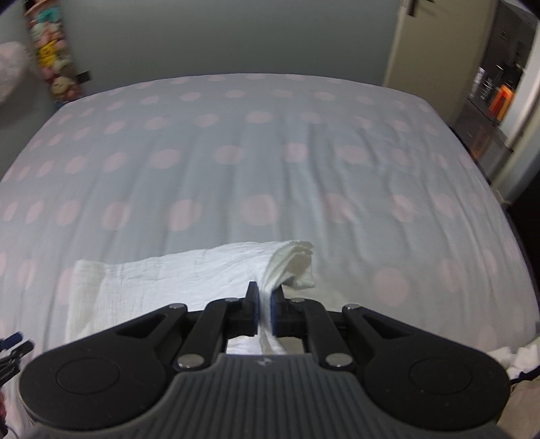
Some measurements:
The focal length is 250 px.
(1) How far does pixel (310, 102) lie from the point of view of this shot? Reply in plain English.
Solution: Looking through the camera, pixel (310, 102) is about 73.0 cm away.
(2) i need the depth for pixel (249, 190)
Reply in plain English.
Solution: The camera is separated from pixel (249, 190) by 50.7 cm.
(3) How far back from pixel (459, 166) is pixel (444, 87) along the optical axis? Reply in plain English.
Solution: Along the viewing axis, pixel (444, 87) lies beyond pixel (459, 166) by 62.1 cm.
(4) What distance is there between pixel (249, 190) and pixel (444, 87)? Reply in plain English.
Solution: Measured point to point, pixel (249, 190) and pixel (444, 87) are 172.3 cm apart.
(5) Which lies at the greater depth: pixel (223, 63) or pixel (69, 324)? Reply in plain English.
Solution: From the camera's viewpoint, the farther of pixel (223, 63) and pixel (69, 324) is pixel (223, 63).
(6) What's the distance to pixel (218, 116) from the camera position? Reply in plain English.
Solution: The camera is separated from pixel (218, 116) by 66.5 cm.
